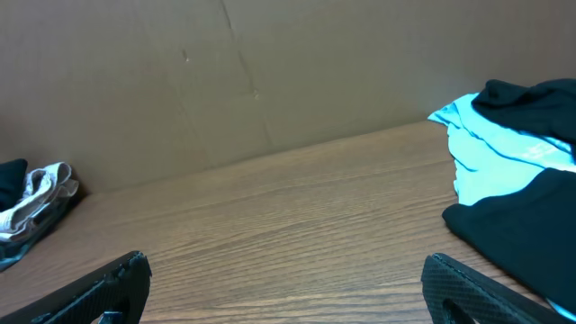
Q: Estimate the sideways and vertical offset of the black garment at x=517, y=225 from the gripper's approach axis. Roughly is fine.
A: It's 0.23 m to the right and 0.11 m down.
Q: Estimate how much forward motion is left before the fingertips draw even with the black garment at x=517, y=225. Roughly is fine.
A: 0.17 m from the fingertips.
